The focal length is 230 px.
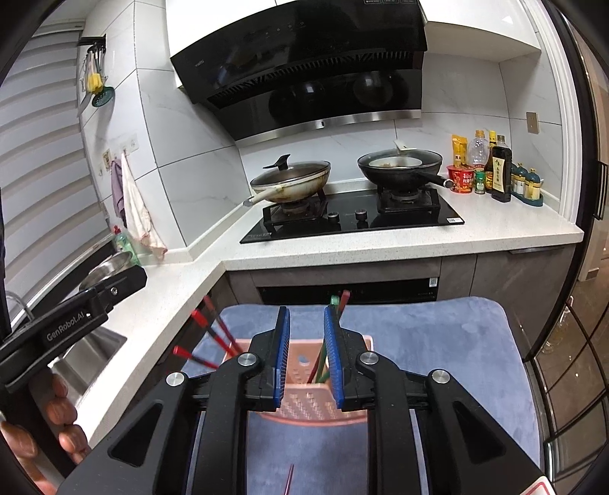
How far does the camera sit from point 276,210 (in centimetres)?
96.6

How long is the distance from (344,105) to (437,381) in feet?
3.35

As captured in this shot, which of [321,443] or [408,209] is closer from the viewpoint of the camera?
[321,443]

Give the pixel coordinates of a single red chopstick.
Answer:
(289, 480)

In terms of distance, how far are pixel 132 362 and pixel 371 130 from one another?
1208 mm

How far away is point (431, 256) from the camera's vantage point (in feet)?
1.88

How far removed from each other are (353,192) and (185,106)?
2.748 ft

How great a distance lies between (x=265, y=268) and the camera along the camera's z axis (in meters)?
0.71

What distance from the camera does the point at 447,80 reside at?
0.71 meters

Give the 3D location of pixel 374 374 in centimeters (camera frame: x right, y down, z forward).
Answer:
(2.3, 3.9, 6.9)

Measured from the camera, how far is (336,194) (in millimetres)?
1073

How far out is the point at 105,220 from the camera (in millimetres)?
793

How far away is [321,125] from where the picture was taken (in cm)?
92.6

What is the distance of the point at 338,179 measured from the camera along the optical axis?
3.623 ft

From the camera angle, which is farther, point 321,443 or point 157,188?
point 157,188

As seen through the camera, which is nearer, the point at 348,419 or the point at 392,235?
the point at 348,419

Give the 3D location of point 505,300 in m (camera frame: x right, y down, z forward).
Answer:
(0.695, 0.154, 0.592)

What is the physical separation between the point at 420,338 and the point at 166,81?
1.12m
